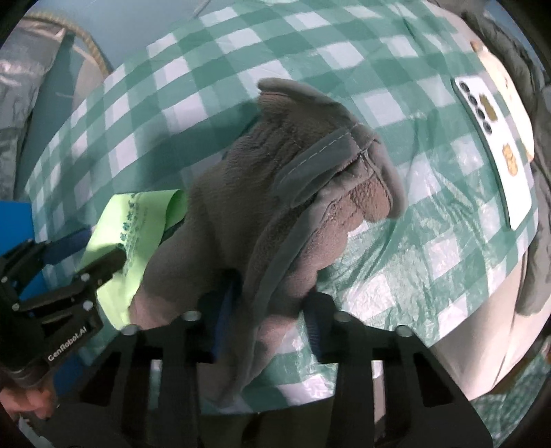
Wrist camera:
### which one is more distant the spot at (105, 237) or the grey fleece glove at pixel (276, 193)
spot at (105, 237)

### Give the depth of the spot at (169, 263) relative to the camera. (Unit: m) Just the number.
0.116

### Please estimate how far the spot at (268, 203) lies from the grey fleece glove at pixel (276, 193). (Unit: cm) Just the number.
0.6

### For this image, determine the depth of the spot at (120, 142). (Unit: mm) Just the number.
150

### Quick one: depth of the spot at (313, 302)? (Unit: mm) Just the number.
87

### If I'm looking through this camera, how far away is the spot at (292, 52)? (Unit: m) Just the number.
0.130

